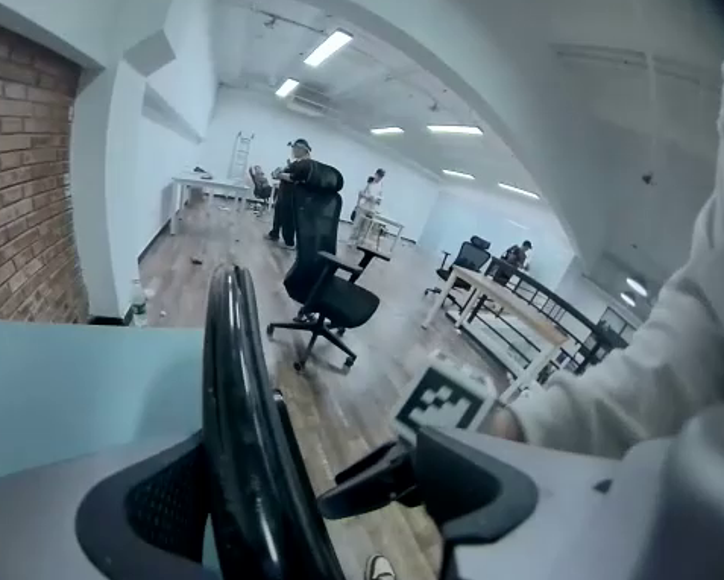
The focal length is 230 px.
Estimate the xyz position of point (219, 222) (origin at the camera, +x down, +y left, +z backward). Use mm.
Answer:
(-1261, 2442, -3508)

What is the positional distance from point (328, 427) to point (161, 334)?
102.4 centimetres

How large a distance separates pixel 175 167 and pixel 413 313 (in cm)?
401.9

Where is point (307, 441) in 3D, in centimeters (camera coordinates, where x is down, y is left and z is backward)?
(73.1, 24.3, -94.5)

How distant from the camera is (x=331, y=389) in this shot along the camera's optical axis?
1.320m

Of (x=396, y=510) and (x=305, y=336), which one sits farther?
(x=305, y=336)

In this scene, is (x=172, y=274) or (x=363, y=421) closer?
(x=363, y=421)

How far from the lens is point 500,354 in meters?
2.682

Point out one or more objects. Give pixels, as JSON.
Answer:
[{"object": "backrest", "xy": [242, 418]}]

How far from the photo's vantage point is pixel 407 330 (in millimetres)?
2486

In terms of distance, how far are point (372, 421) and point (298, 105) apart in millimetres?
6940

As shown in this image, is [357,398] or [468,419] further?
[357,398]

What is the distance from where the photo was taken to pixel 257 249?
9.666 ft

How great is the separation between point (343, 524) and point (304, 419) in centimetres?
53.9

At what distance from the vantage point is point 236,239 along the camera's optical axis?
9.990 feet

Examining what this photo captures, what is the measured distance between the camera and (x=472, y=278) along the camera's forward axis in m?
2.335

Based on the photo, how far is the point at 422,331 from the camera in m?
2.599

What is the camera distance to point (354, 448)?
1.017 m
